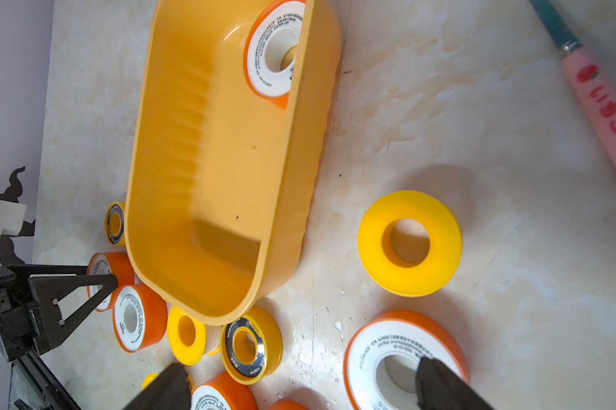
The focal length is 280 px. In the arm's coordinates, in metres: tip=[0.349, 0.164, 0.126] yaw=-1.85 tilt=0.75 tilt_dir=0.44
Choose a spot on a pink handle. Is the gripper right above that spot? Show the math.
Pink handle: at (613, 121)
Spot straight below the gripper: (383, 318)
Offset right in the picture ≈ 0.107 m
Offset up in the picture ≈ 0.097 m
Picture right, in the arm's axes = (cos(yaw), sin(yaw)) = (cos(-1.85), sin(-1.85)) = (-0.276, -0.961)
Picture up, in the arm's axes = (-sin(yaw), cos(yaw)) = (0.961, -0.276)
Move = offset right × picture right + offset up × picture up = 0.107 × (-0.276, -0.961) + 0.097 × (0.961, -0.276) = (0.064, -0.130) m
Target = tip + move = (0.349, 0.164) + (0.064, -0.130) = (0.413, 0.034) m
Distance to move = √(0.064² + (-0.130)²) = 0.145 m
Lined up (within 0.02 m)? 0.145 ≥ 0.02, so no
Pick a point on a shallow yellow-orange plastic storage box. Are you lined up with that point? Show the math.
Shallow yellow-orange plastic storage box: at (226, 153)
Spot straight below the gripper: (383, 318)
Offset right in the picture ≈ -0.163 m
Offset up in the picture ≈ 0.127 m
Picture right, in the arm's axes = (cos(yaw), sin(yaw)) = (cos(-1.85), sin(-1.85)) = (-0.276, -0.961)
Picture up, in the arm's axes = (-sin(yaw), cos(yaw)) = (0.961, -0.276)
Move = offset right × picture right + offset up × picture up = -0.163 × (-0.276, -0.961) + 0.127 × (0.961, -0.276) = (0.167, 0.122) m
Target = tip + move = (0.349, 0.164) + (0.167, 0.122) = (0.516, 0.286) m
Distance to move = √(0.167² + 0.122²) = 0.207 m
Lined up (within 0.02 m)? 0.207 ≥ 0.02, so no
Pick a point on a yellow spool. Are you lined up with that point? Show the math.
Yellow spool: at (403, 277)
Spot straight below the gripper: (383, 318)
Offset right in the picture ≈ 0.013 m
Offset up in the picture ≈ 0.024 m
Picture right, in the arm's axes = (cos(yaw), sin(yaw)) = (cos(-1.85), sin(-1.85)) = (-0.276, -0.961)
Picture up, in the arm's axes = (-sin(yaw), cos(yaw)) = (0.961, -0.276)
Move = offset right × picture right + offset up × picture up = 0.013 × (-0.276, -0.961) + 0.024 × (0.961, -0.276) = (0.019, -0.019) m
Target = tip + move = (0.349, 0.164) + (0.019, -0.019) = (0.368, 0.145) m
Distance to move = √(0.019² + (-0.019)²) = 0.027 m
Lined up (within 0.02 m)? 0.027 ≥ 0.02, so no
